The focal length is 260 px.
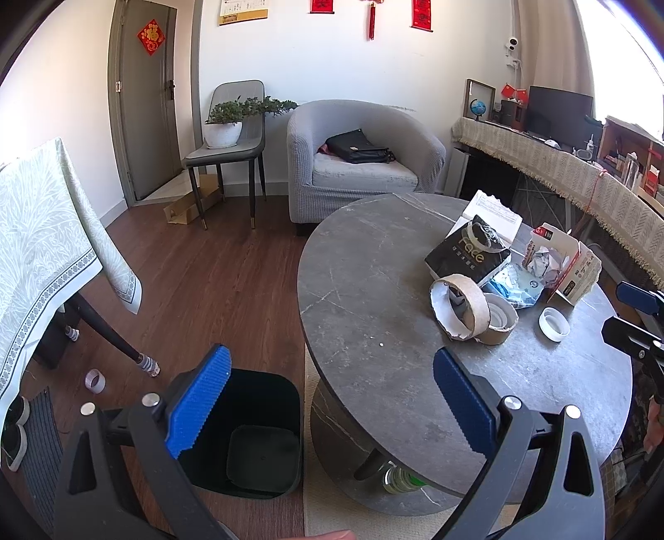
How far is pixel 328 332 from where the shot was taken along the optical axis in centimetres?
19.0

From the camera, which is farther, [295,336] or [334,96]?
[334,96]

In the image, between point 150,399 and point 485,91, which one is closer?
point 150,399

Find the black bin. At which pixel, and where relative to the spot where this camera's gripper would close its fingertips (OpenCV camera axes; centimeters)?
[249, 432], offset (-20.8, 37.4, 41.8)

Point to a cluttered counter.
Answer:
(581,166)

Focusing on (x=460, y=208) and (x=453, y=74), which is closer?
(x=460, y=208)

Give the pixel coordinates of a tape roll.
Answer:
(94, 380)

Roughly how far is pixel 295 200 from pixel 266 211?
1.592ft

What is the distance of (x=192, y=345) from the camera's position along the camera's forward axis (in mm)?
748

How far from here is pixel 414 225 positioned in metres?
0.33

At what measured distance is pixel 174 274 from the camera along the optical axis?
1.02m

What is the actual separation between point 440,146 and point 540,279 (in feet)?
3.19

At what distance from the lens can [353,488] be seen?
36.2 centimetres

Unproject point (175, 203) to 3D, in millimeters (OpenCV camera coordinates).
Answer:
(-1027, -479, 1430)

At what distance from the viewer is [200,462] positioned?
1.189 ft

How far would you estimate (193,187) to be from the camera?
1.19m

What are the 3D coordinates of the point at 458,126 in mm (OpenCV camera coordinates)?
(875, -1009, 1354)

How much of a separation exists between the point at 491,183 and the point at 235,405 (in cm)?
177.2

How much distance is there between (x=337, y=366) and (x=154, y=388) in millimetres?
760

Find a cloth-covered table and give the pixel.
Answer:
[46,233]

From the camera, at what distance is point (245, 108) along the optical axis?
106.6 centimetres
